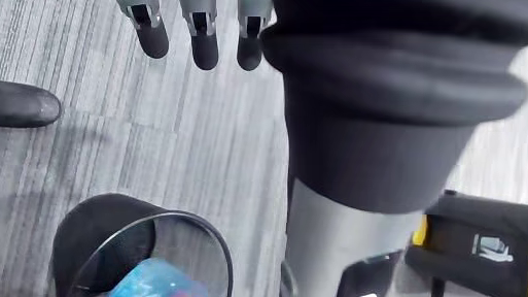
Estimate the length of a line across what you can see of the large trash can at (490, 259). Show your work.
Actual size ≈ 33.9 cm
Endpoints: (478, 291), (513, 203)
Size in the image = √((513 − 478)² + (291 − 203)²) = 95 px
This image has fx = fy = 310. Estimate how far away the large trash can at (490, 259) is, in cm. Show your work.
Depth = focal length × actual size ÷ size in the image = 310 × 33.9 ÷ 95 = 110.6 cm
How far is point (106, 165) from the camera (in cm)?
55.6
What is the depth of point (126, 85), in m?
0.569
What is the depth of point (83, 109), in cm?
53.6
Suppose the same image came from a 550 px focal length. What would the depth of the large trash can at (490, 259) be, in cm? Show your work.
Depth = focal length × actual size ÷ size in the image = 550 × 33.9 ÷ 95 = 196.3 cm
